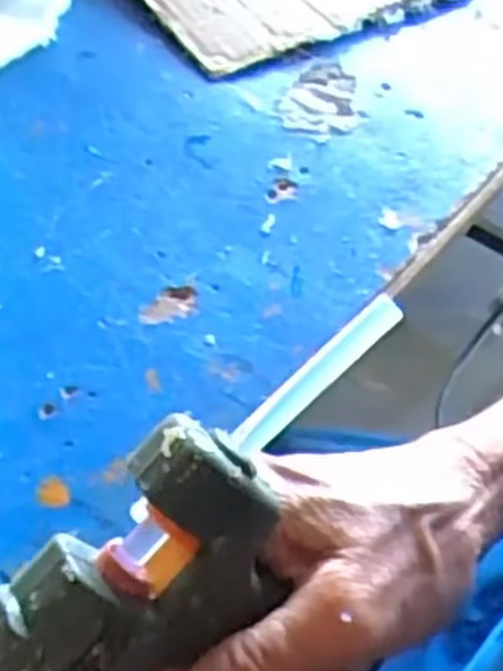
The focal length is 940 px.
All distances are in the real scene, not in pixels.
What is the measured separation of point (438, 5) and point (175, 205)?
22.2 centimetres

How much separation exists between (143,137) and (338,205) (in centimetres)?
10.0

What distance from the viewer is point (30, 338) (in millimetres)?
367

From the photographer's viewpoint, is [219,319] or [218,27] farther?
[218,27]

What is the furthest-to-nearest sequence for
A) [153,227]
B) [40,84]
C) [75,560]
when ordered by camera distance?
[40,84] > [153,227] > [75,560]

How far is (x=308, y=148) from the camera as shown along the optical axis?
0.448 meters

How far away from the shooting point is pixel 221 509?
8.36 inches

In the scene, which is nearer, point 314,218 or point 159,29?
point 314,218

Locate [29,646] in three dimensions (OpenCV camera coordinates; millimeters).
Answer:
(-47, 66, 205)

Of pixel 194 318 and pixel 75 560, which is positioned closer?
pixel 75 560

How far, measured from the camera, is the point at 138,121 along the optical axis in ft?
1.498

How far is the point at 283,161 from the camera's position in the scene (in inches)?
17.27

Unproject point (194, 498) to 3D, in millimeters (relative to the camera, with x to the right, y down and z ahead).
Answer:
(-12, 36, 208)

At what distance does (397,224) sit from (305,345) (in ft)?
0.268

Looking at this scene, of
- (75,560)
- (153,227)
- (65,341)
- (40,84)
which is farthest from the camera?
(40,84)

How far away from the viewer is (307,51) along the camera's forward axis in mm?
494

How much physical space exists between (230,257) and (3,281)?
9.2 cm

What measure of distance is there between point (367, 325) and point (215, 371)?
0.144 metres

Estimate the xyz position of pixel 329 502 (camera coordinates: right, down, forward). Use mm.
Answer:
(20, 43, 243)

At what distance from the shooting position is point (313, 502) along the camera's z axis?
0.795ft

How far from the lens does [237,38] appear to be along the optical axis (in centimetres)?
49.2

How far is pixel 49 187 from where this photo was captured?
0.421 meters

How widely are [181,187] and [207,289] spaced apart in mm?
65
